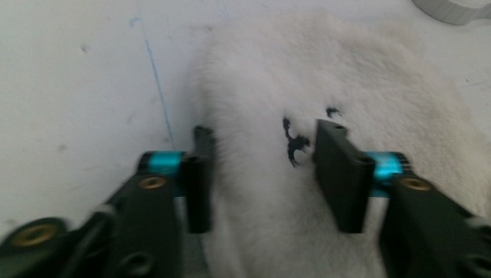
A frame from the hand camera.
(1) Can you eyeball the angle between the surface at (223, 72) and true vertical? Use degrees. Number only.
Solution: 87
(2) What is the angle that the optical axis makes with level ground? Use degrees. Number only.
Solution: 59
